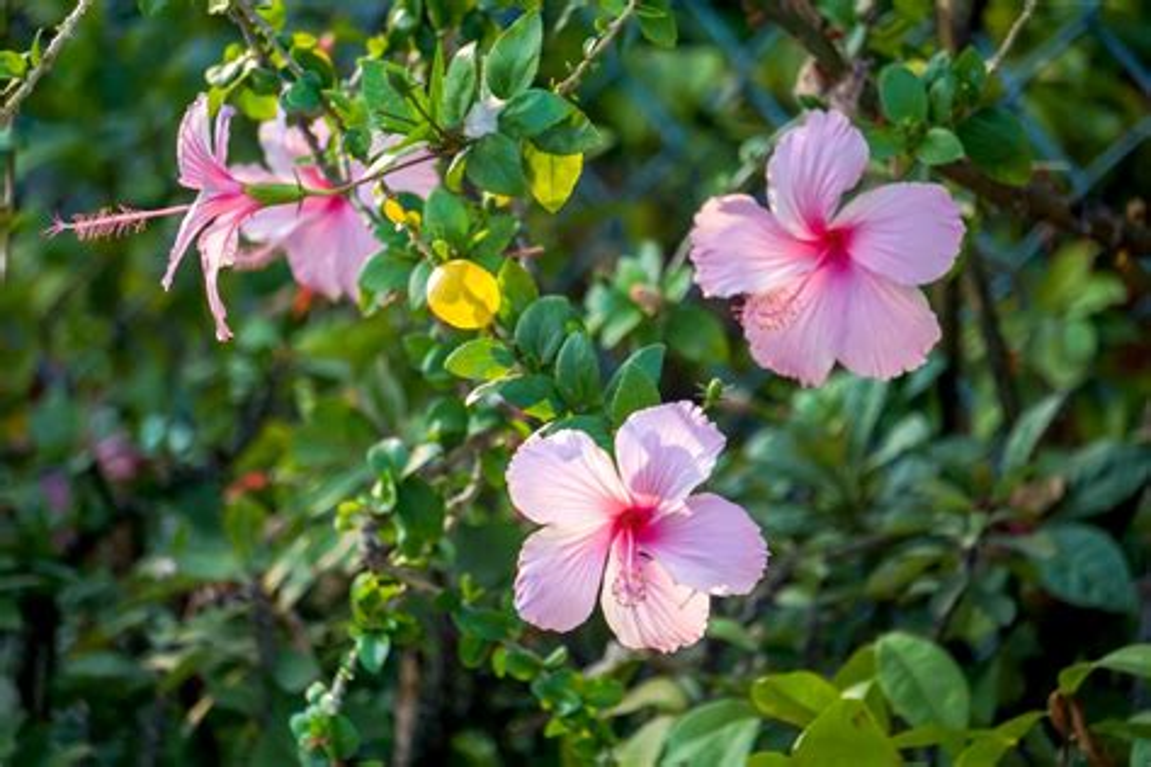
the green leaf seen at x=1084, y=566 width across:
4cm
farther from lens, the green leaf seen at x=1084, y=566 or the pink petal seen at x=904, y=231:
the green leaf
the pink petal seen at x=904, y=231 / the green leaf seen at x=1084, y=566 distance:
39cm
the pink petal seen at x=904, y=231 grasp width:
4cm
